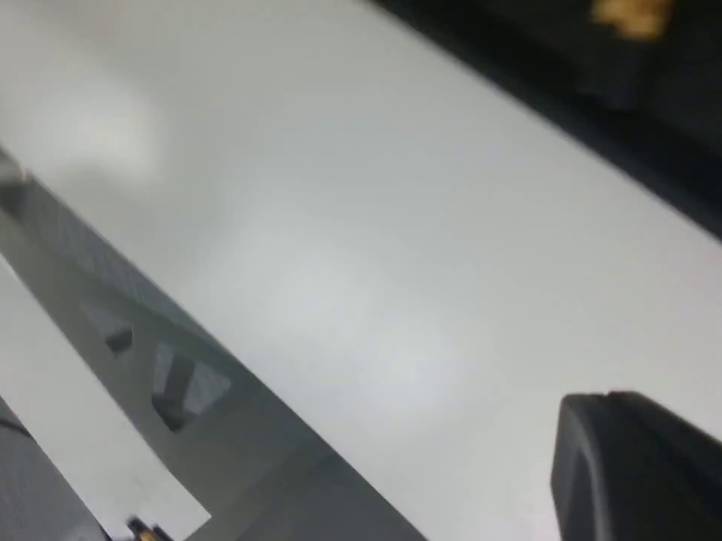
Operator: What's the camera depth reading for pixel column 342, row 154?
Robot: 24.6 centimeters
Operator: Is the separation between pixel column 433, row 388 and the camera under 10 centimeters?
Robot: no
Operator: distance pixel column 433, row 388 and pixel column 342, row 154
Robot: 9.0 centimeters
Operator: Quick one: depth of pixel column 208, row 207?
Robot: 28.9 centimeters
